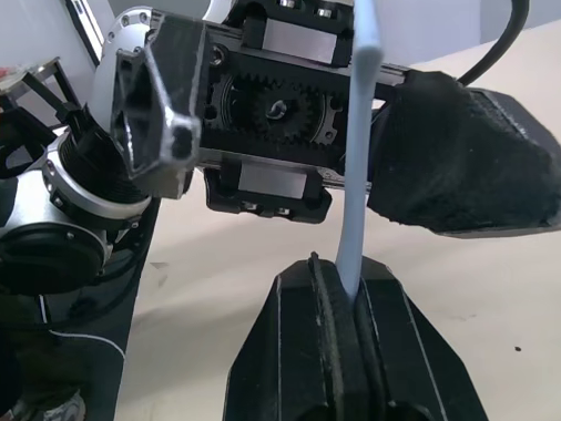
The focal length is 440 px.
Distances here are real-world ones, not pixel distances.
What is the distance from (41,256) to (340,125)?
0.701 feet

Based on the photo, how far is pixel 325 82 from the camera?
0.121m

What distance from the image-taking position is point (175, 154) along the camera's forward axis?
0.068 m

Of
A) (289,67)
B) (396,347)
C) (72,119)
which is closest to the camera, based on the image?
(396,347)

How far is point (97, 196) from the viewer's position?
0.253 m

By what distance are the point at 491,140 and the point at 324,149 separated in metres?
0.056

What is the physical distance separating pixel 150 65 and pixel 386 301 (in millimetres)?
56

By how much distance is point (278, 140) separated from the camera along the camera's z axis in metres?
0.121

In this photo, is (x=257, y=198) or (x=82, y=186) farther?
(x=82, y=186)

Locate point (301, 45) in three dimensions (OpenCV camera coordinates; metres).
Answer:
(0.005, -0.043, 0.117)

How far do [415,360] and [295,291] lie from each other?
0.021 metres

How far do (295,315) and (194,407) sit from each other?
0.214 m

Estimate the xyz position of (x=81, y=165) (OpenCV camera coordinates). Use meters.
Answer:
(-0.110, -0.025, 0.245)

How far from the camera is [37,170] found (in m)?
0.269

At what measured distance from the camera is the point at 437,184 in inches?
3.79

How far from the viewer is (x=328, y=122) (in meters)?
0.124

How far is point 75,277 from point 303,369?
0.829 ft

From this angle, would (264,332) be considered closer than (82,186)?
Yes

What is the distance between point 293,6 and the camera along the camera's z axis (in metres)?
0.113

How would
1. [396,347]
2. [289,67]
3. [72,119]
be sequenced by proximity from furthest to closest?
[72,119] → [289,67] → [396,347]

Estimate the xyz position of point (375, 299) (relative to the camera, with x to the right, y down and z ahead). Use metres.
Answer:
(0.015, 0.014, 0.070)

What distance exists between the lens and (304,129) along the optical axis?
0.404 ft

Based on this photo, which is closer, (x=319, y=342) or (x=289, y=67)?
(x=319, y=342)
